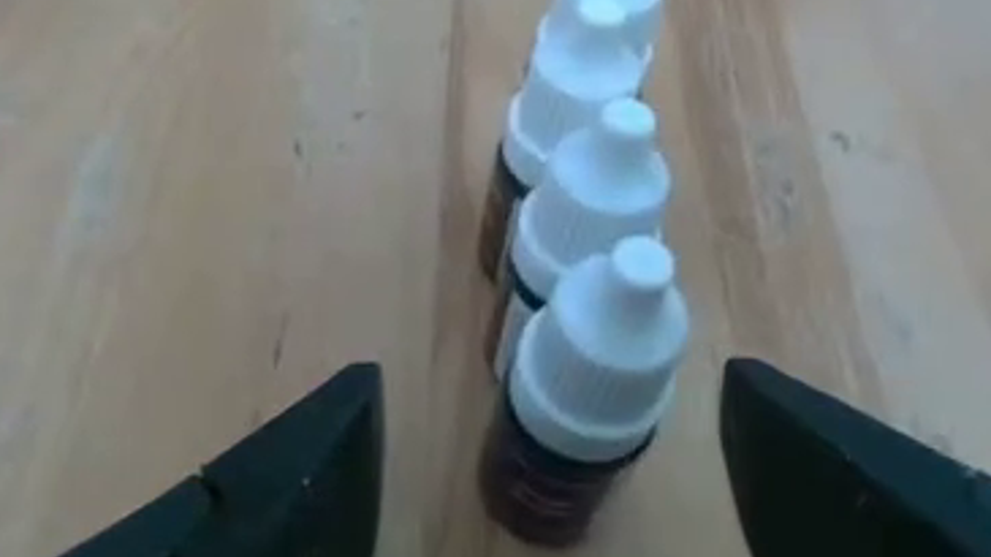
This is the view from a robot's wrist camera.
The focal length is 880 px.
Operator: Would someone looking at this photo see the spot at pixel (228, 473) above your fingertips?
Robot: No.
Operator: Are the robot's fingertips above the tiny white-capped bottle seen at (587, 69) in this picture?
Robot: No.
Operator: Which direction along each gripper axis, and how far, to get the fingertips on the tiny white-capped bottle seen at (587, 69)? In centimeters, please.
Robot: It's 0.6 cm to the right, 3.7 cm up and 1.8 cm forward.
